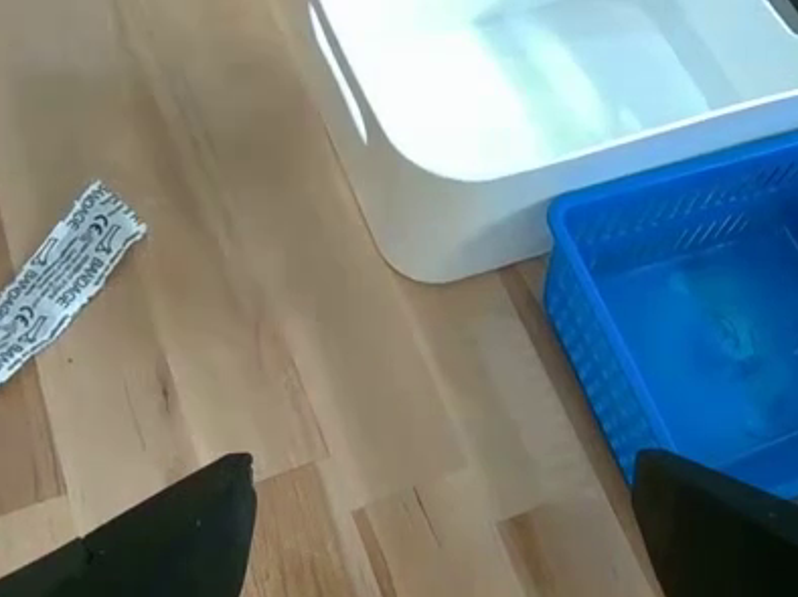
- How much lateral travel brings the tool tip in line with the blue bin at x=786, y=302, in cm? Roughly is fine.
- 15cm right
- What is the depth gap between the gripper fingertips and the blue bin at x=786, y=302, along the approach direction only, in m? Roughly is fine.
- 0.17m
